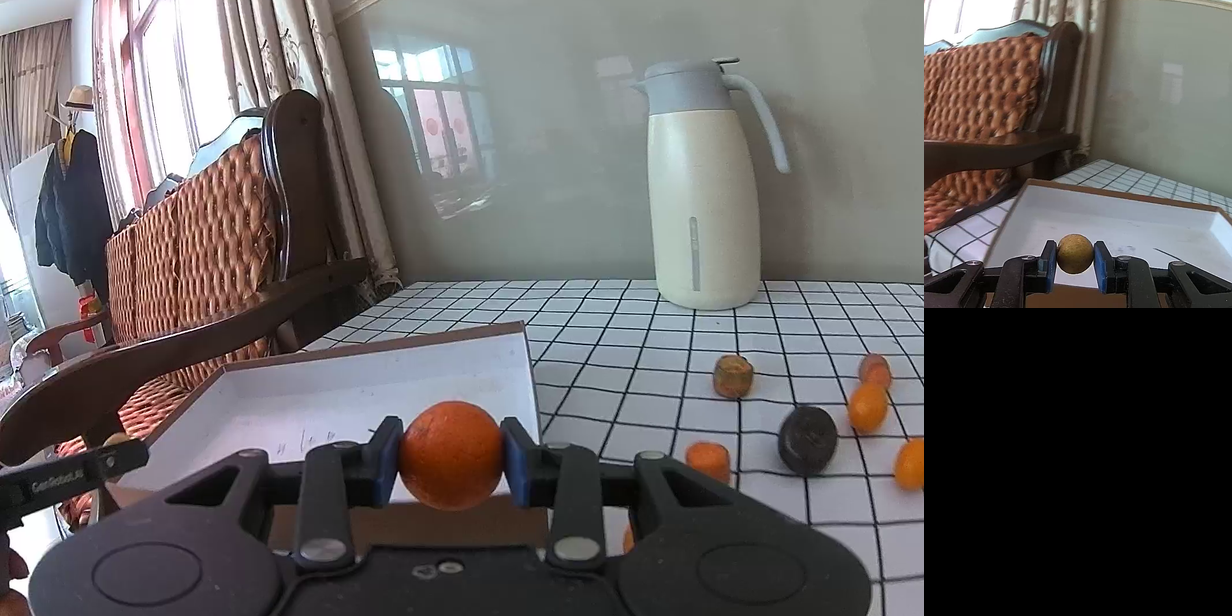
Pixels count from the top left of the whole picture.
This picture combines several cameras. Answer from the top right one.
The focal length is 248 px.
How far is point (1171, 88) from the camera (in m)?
0.618
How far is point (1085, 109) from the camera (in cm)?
71.0
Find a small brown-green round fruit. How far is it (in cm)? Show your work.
Location: (1075, 253)
Edge pixels: (1075, 234), (1075, 274)
Size in the image = 274 − 234 = 40 px
Physical size ≈ 2.2 cm
Distance = focal length × physical size ÷ size in the image = 248 × 2.2 ÷ 40 = 13.6 cm
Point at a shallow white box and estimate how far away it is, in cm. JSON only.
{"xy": [1142, 224], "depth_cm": 38.0}
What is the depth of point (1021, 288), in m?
0.077
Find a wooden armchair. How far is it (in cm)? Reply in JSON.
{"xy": [943, 125], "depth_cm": 73.1}
